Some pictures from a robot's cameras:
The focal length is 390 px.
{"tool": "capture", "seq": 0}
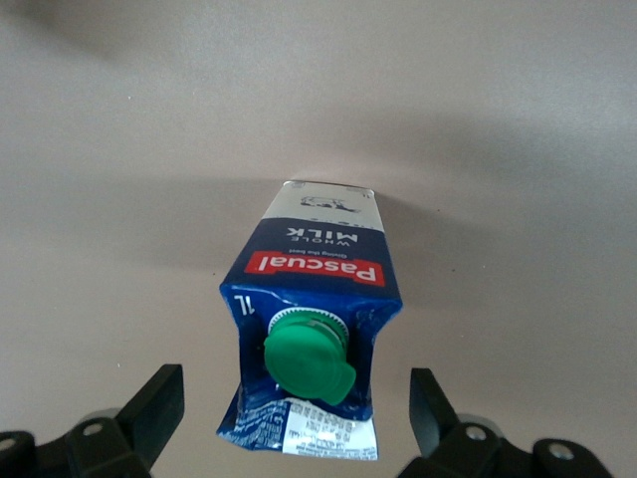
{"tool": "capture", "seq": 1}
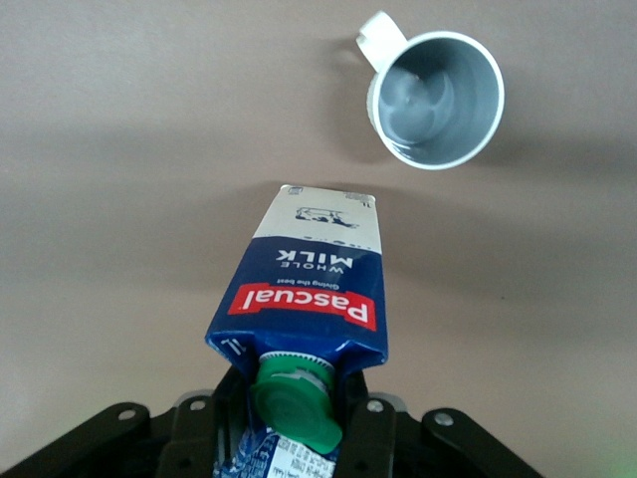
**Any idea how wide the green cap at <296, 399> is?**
approx. 3 centimetres

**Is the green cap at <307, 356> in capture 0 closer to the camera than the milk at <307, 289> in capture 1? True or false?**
true

